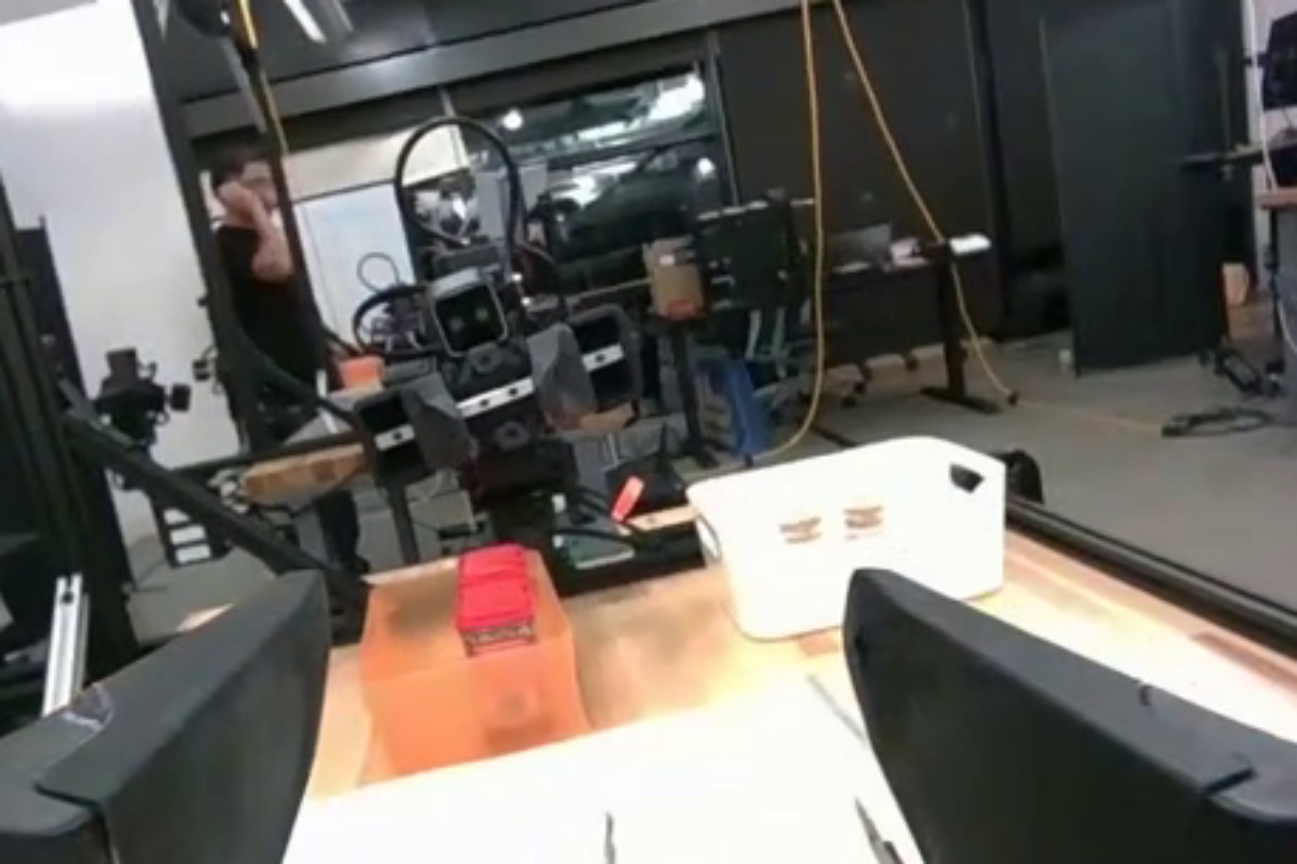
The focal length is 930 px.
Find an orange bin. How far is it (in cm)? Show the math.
Location: (460, 709)
Edge pixels: (362, 682), (571, 642)
Size in the image = √((571 - 362)² + (682 - 642)²) = 213 px
Physical size ≈ 12.0 cm
Distance = focal length · physical size / size in the image = 930 · 12.0 / 213 = 52.4 cm
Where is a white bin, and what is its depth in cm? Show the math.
Location: (794, 525)
Edge pixels: (715, 566), (1003, 503)
Size in the image = √((1003 - 715)² + (566 - 503)²) = 295 px
Physical size ≈ 18.9 cm
Distance = focal length · physical size / size in the image = 930 · 18.9 / 295 = 59.6 cm
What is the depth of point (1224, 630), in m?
0.499
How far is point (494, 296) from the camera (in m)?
0.605
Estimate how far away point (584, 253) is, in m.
4.272
